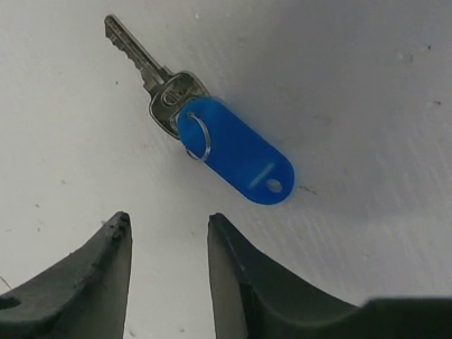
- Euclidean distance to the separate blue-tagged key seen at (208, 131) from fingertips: 35 millimeters
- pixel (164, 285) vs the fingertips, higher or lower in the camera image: lower
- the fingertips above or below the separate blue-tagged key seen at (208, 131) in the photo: below
